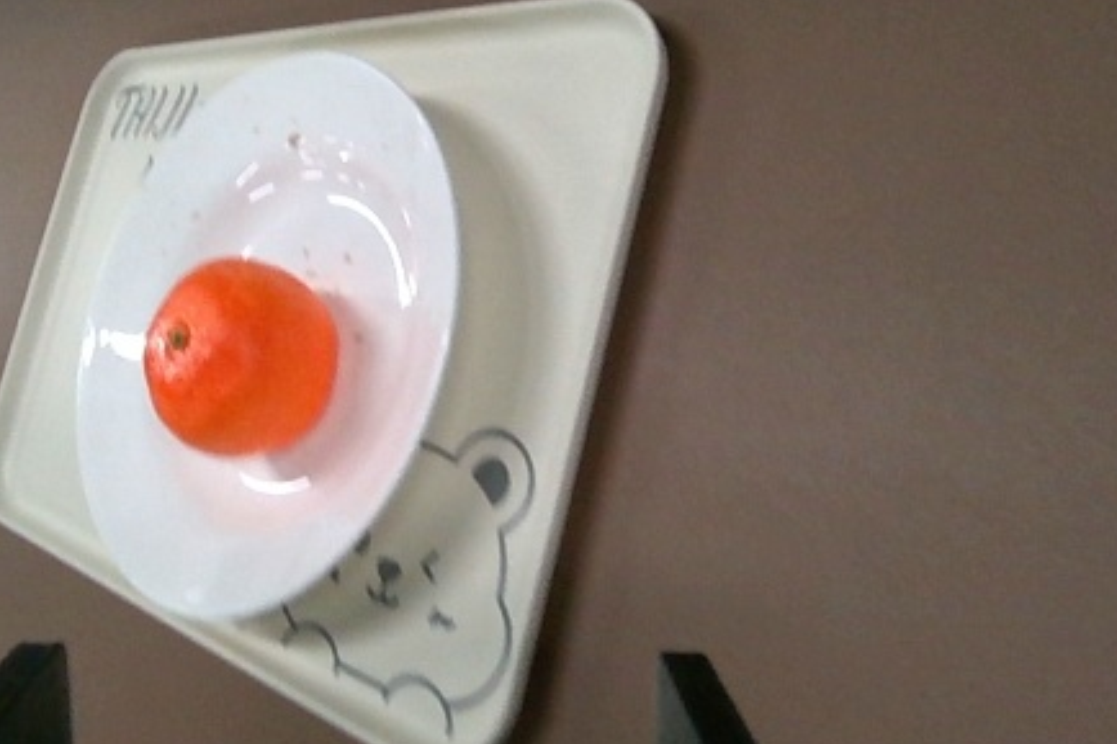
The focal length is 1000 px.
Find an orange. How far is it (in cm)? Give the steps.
Location: (243, 338)
Edges: (240, 258), (240, 454)
Size in the image = 454 - 258 = 196 px
Actual size ≈ 7.4 cm
Depth = focal length * actual size / size in the image = 1000 * 7.4 / 196 = 37.8 cm
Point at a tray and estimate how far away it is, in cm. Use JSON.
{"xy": [405, 647], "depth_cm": 34.4}
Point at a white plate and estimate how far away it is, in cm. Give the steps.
Location: (307, 166)
Edges: (163, 606), (370, 68)
Size in the image = sqrt((370 - 163)^2 + (606 - 68)^2) = 576 px
Actual size ≈ 23.6 cm
Depth = focal length * actual size / size in the image = 1000 * 23.6 / 576 = 41.0 cm
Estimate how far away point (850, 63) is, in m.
0.293
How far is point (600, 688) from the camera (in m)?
0.296
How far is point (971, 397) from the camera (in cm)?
25.0
